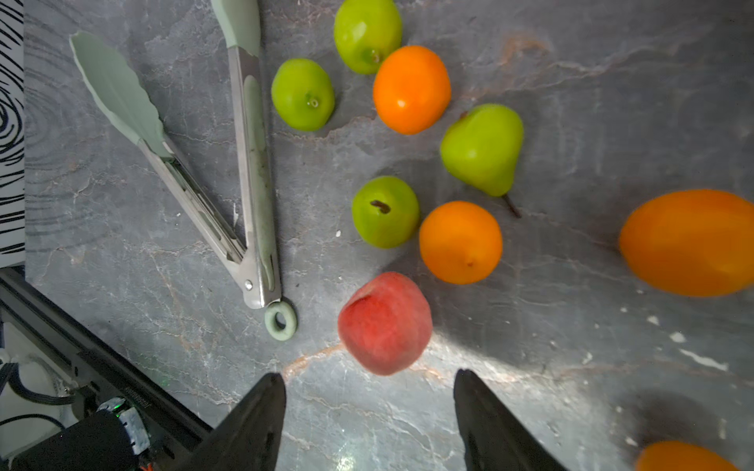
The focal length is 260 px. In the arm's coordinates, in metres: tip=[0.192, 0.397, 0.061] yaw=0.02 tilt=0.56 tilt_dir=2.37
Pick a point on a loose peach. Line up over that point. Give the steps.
Loose peach: at (385, 322)
Going straight down, the gripper lands at: (385, 365)
Gap right in the image ≈ 0.000 m
Gap up in the image ≈ 0.018 m
Image right, in the arm's axes = (cos(yaw), sin(yaw)) = (cos(0.02), sin(0.02)) = (1.000, 0.020)
Image up, in the arm's axes = (-sin(yaw), cos(yaw)) = (-0.020, 1.000)
Move = gap right × image right + gap up × image up = 0.000 × (1.000, 0.020) + 0.018 × (-0.020, 1.000) = (0.000, 0.018) m
New position = tip + move = (0.192, 0.397) + (0.000, 0.018) = (0.192, 0.415) m
Length of the move = √(0.000² + 0.018²) = 0.018 m
Lined up already (within 0.02 m)? 0.018 < 0.02, so yes
